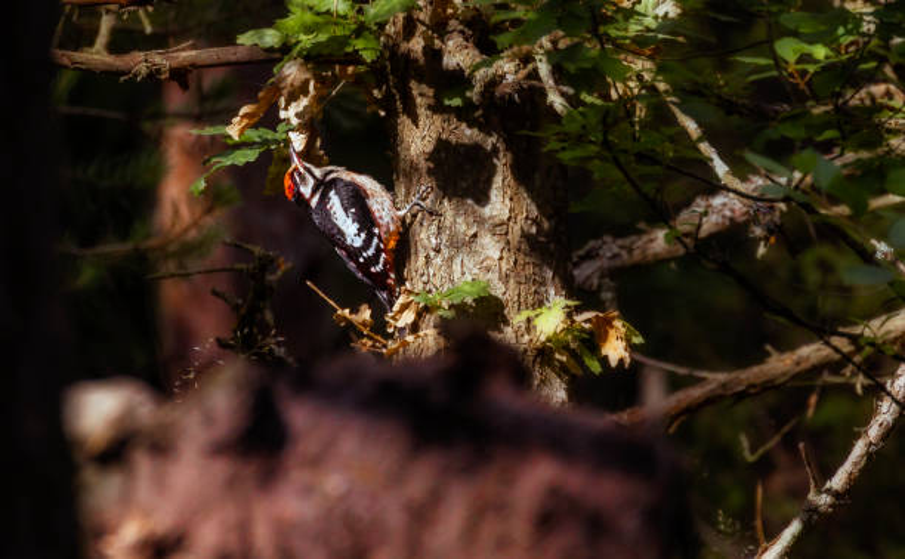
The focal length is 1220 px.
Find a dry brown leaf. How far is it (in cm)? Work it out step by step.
Position in the image: (253, 111)
Edge pixels: (229, 135), (278, 87)
Apparent size = √((278 − 229)² + (135 − 87)²) = 69 px
Physical size ≈ 7.5 cm
Distance = focal length × physical size ÷ apparent size = 1220 × 7.5 ÷ 69 = 132.6 cm
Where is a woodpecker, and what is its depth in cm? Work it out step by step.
Position in the image: (352, 219)
Edge pixels: (290, 142), (397, 295)
Apparent size = √((397 − 290)² + (295 − 142)²) = 187 px
Physical size ≈ 22.1 cm
Distance = focal length × physical size ÷ apparent size = 1220 × 22.1 ÷ 187 = 144.2 cm
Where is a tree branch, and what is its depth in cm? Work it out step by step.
Position in the image: (160, 61)
Edge pixels: (53, 61), (281, 55)
Apparent size = √((281 − 53)² + (61 − 55)²) = 228 px
Physical size ≈ 24.9 cm
Distance = focal length × physical size ÷ apparent size = 1220 × 24.9 ÷ 228 = 133.2 cm
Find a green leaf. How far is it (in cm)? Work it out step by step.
Position in the image: (226, 163)
Edge pixels: (190, 187), (265, 145)
Apparent size = √((265 − 190)² + (187 − 145)²) = 86 px
Physical size ≈ 9.2 cm
Distance = focal length × physical size ÷ apparent size = 1220 × 9.2 ÷ 86 = 130.5 cm
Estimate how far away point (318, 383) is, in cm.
90.5
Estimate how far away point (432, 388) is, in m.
0.902
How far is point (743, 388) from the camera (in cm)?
157.2
